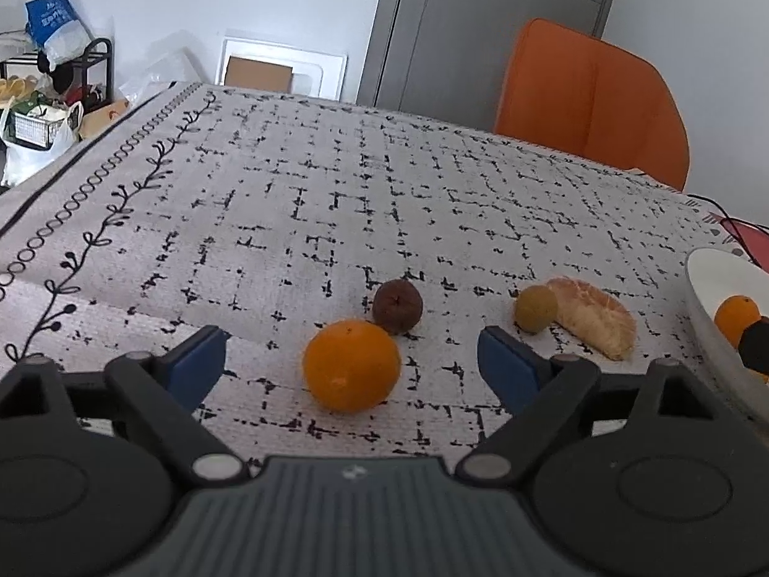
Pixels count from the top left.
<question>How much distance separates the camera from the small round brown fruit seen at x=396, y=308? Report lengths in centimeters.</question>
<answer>About 21.6 cm.</answer>
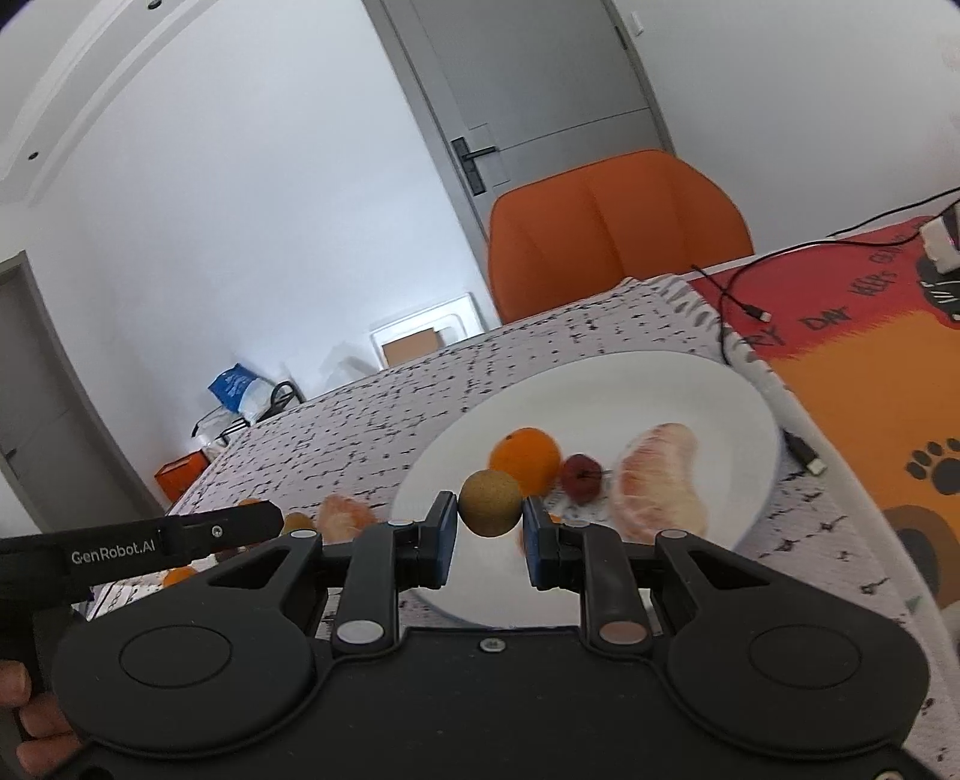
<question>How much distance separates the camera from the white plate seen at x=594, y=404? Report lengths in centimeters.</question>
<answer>About 28.9 cm.</answer>
